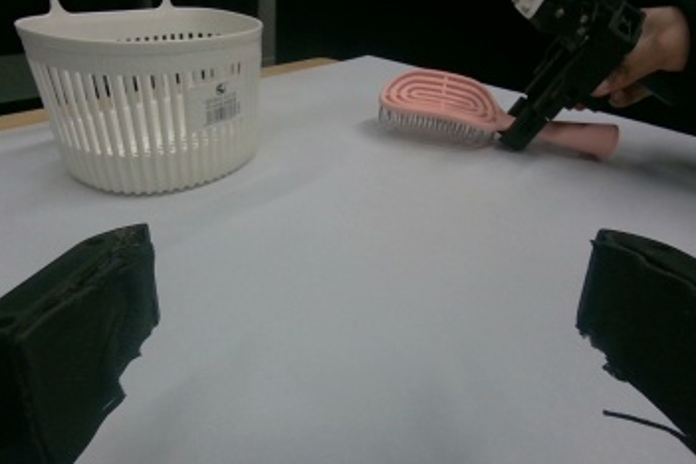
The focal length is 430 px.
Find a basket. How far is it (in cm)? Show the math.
Position in the image: (139, 98)
Edges: (38, 91), (258, 91)
Span in the image = 258 - 38 = 220 px
True span: about 14.1 cm
Depth = focal length * true span / span in the image = 430 * 14.1 / 220 = 27.6 cm
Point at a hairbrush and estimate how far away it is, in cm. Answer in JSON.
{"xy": [443, 100], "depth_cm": 42.6}
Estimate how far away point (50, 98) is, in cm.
26.5
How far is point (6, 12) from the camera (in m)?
1.492
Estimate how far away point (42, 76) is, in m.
0.258
